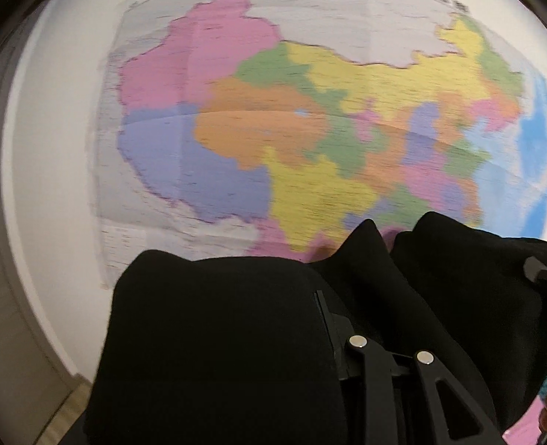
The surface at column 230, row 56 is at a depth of 24.4 cm.
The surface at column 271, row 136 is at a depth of 26.8 cm.
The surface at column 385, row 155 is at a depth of 24.8 cm.
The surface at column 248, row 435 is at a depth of 3.5 cm.
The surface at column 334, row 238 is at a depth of 29.3 cm.
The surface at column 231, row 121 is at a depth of 27.1 cm.
